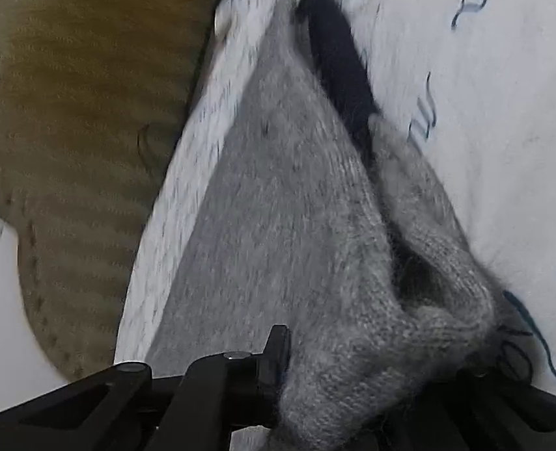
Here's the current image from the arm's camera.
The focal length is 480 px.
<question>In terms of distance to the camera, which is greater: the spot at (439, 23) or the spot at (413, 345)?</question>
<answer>spot at (439, 23)</answer>
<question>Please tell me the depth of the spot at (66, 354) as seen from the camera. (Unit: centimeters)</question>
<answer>103</answer>
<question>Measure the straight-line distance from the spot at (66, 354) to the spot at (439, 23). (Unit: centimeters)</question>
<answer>112</answer>
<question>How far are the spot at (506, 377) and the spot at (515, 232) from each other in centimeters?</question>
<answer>3</answer>
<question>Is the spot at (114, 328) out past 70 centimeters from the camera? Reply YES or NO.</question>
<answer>YES.</answer>
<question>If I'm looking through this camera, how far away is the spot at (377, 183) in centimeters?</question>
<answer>11</answer>
